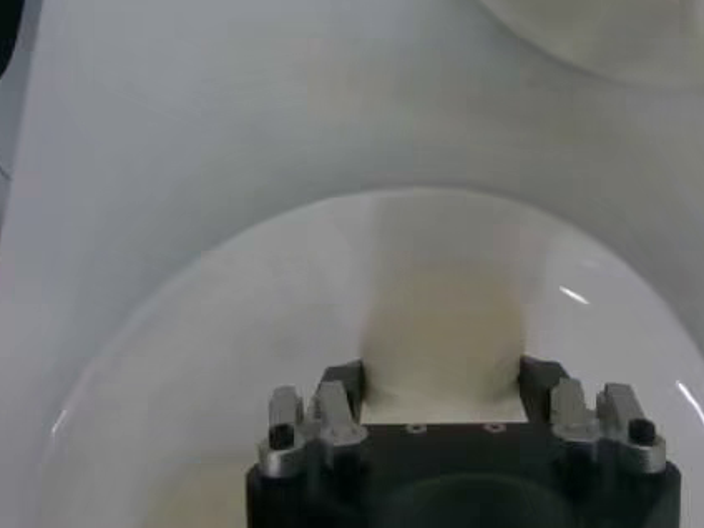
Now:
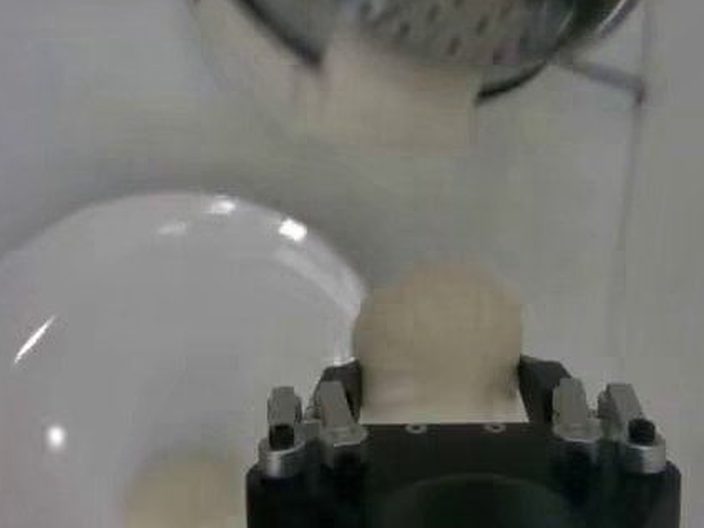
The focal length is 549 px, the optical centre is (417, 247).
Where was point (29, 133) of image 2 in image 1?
[159, 102]
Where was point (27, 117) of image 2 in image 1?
[155, 75]
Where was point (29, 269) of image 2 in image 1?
[169, 331]
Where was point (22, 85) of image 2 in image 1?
[145, 23]
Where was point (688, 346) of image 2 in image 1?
out of view
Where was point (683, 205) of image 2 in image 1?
out of view
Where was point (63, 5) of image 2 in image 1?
out of view
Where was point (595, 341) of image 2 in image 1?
out of view
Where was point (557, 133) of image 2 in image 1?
out of view
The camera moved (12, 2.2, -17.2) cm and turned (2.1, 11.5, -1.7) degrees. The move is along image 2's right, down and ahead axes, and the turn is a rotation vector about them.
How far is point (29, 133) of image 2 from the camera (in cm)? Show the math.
Same point in image 1: (159, 102)
Lens distortion: small
With the camera's turn undone = (159, 102) rotated by (-2.1, -11.5, 1.7) degrees = (17, 96)
Parallax in y = 96 - 133 = -37 px
Pixels from centre = 96 - 247 = -151 px
Depth = (focal length * move down - pixels from centre * move ahead) / parallax = (549 * 2.2 - (-151) * (-17.2)) / (-37) = (1207.8 - 2597.2) / (-37) = -1389.4 / (-37) = 37.6 cm
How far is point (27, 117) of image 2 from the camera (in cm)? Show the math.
Same point in image 1: (155, 75)
Lens distortion: small
With the camera's turn undone = (155, 75) rotated by (-2.1, -11.5, 1.7) degrees = (13, 66)
Parallax in y = 66 - 117 = -51 px
Pixels from centre = 66 - 247 = -181 px
Depth = (focal length * move down - pixels from centre * move ahead) / parallax = (549 * 2.2 - (-181) * (-17.2)) / (-51) = (1207.8 - 3113.2) / (-51) = -1905.4 / (-51) = 37.4 cm
